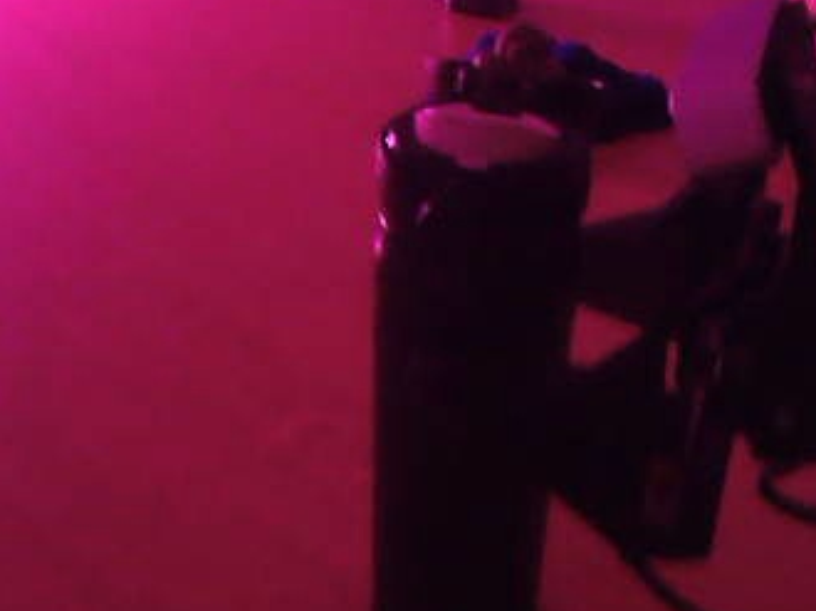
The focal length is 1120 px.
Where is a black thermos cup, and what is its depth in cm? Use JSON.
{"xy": [483, 191], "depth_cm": 30.8}
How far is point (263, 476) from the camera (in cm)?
51.5
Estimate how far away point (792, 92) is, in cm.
31.7
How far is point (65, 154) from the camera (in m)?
0.756
